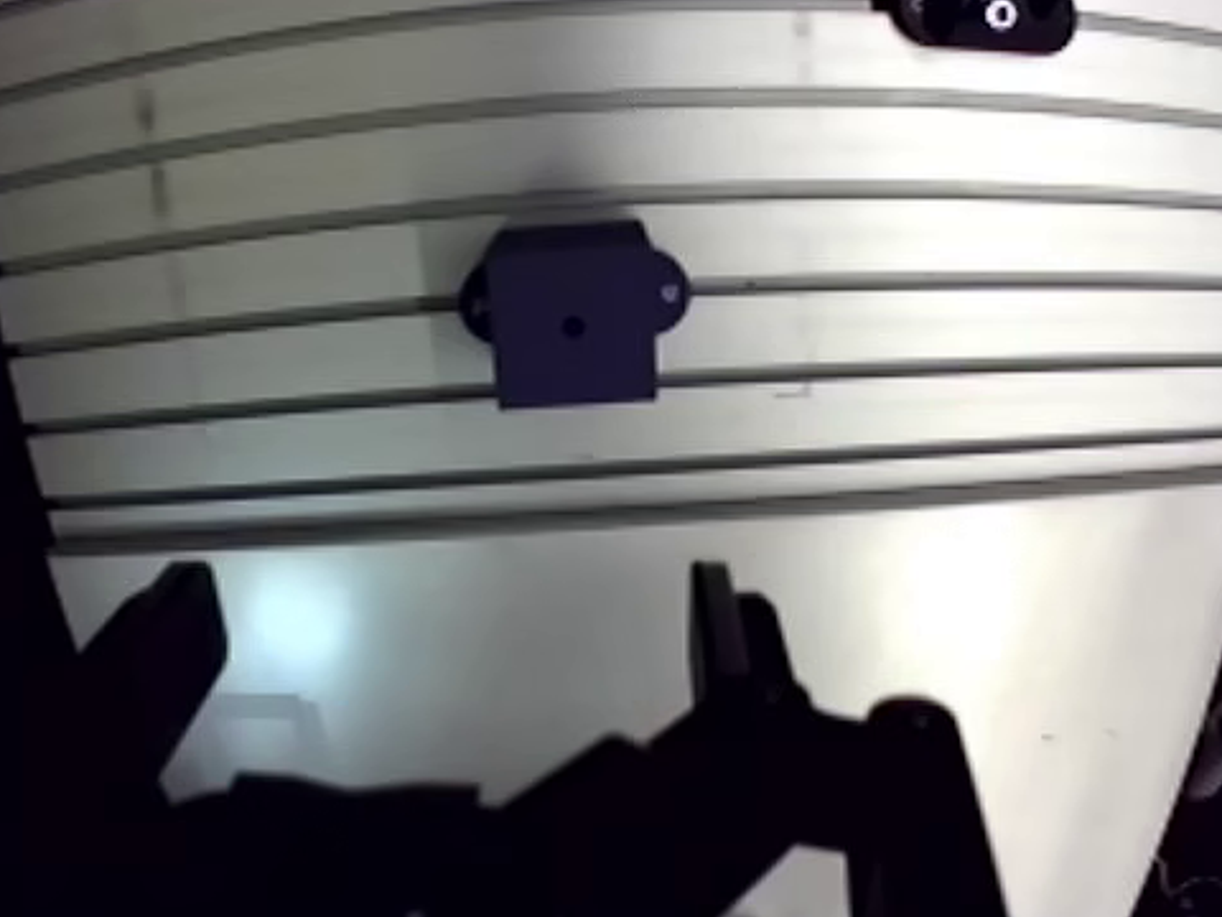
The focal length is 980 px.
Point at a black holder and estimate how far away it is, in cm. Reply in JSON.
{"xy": [571, 296], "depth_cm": 43.3}
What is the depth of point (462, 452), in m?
0.536
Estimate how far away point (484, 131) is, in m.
0.467
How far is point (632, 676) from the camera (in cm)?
59.1
